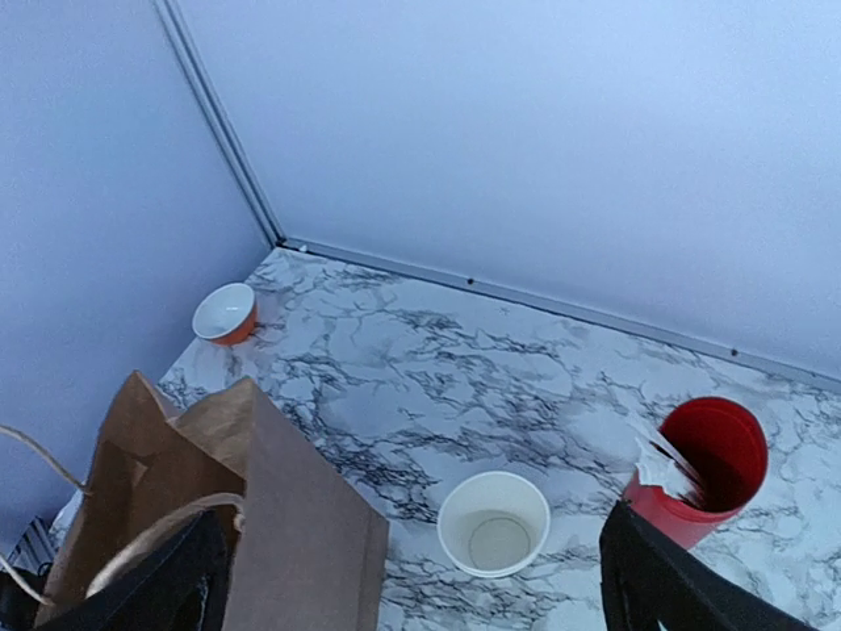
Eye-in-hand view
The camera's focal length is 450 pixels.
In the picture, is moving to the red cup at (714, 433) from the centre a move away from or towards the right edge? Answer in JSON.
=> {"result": "towards"}
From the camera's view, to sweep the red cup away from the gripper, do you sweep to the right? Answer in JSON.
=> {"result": "yes"}
